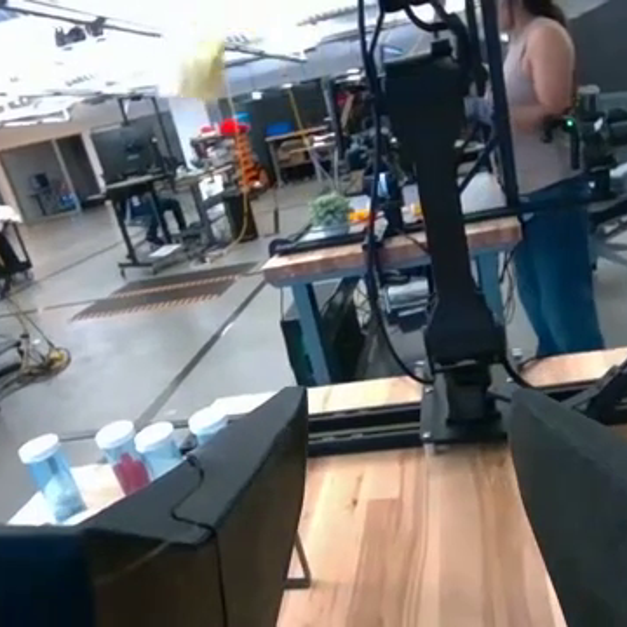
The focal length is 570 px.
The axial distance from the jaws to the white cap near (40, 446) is 0.254 metres.
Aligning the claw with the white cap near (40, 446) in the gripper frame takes 0.249 metres left and 0.172 metres down.
